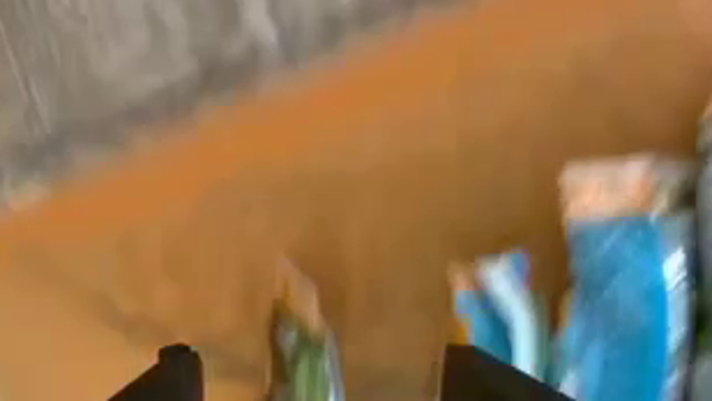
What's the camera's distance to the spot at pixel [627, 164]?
0.217 m

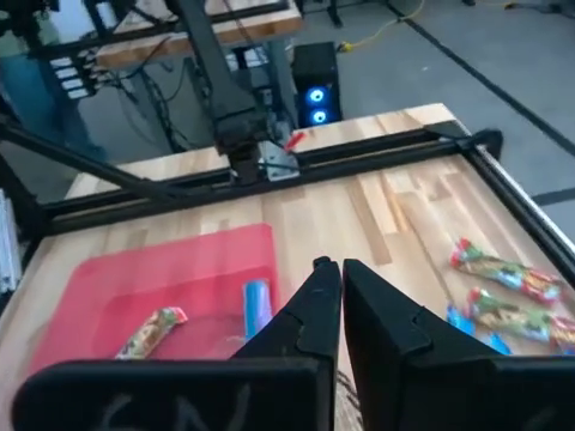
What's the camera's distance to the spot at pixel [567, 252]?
0.443 m

